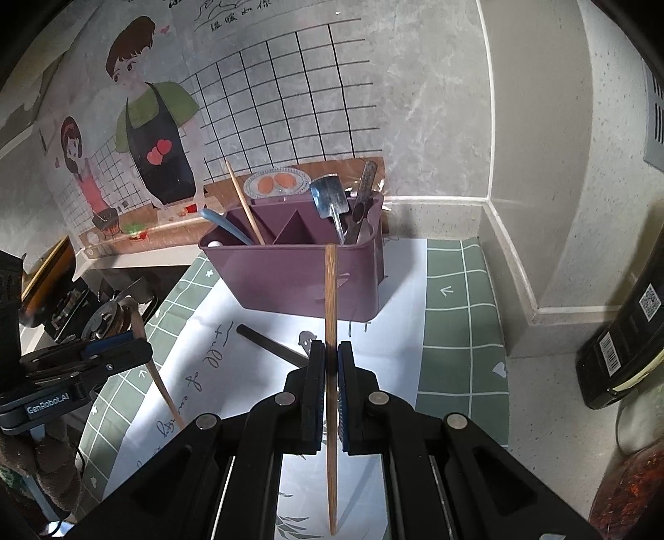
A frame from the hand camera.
The depth of the spot at pixel (x=294, y=455) is 17.8 centimeters.
The spot at pixel (x=146, y=192) is at a depth of 42.7 centimeters.
The camera is separated from the spot at pixel (x=420, y=356) by 22.3 centimeters.
Relative to the camera, the spot at pixel (x=151, y=291) sits at a depth of 35.3 centimeters.
Measured in 3D, the distance from the spot at pixel (x=204, y=379) to the spot at pixel (x=390, y=295) is 23.2 centimeters.
The camera is separated from the spot at pixel (x=204, y=379) by 24.8 centimeters.
The depth of the spot at pixel (x=376, y=413) is 6.8 centimeters.
